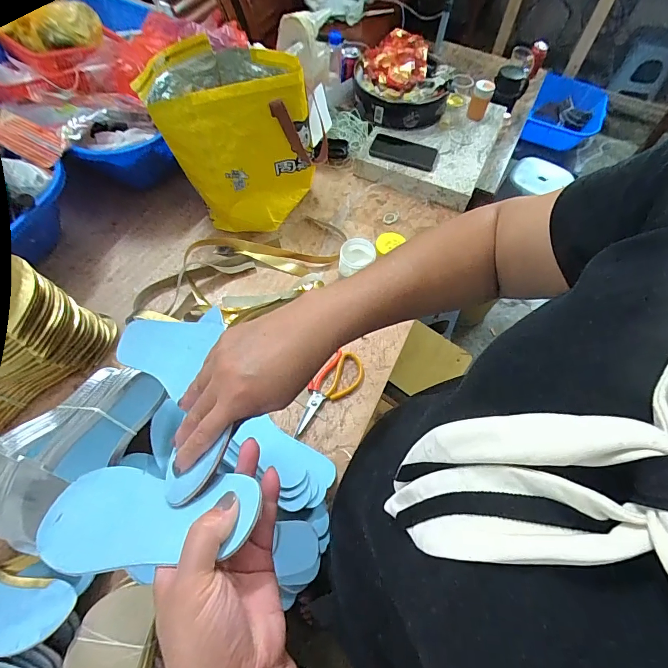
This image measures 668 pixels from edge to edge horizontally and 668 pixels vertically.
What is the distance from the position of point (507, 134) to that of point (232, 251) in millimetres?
1233

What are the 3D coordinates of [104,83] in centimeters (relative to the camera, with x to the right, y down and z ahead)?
(-53.7, -58.6, 90.0)

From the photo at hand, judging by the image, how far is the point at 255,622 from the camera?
0.747 feet

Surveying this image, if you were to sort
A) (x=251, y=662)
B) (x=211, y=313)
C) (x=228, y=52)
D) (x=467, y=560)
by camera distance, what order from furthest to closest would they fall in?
1. (x=228, y=52)
2. (x=211, y=313)
3. (x=251, y=662)
4. (x=467, y=560)

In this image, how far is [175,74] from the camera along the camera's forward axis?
0.766m

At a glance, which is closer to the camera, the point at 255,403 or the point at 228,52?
the point at 255,403

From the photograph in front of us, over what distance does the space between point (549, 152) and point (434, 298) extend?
227.4 centimetres

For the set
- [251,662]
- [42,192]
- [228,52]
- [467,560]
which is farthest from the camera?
[228,52]

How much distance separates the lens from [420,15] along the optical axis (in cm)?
219.8

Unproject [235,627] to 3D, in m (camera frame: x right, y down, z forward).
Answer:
(-0.054, 0.161, 0.212)

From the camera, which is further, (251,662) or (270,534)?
(270,534)

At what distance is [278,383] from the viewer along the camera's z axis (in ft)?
0.945

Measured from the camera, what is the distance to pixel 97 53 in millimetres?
893

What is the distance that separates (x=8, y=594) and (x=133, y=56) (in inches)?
42.10

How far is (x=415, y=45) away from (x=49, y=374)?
115.2 cm

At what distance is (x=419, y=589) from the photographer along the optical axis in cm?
17.8

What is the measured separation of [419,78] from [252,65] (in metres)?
0.437

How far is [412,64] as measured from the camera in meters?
1.013

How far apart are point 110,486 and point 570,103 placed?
9.140 feet

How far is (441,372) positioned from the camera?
42.59 inches

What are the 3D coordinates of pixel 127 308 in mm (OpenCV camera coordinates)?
(-420, -51, 782)

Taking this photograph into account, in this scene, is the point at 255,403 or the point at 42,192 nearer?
the point at 255,403

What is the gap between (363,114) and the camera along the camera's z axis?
40.22 inches
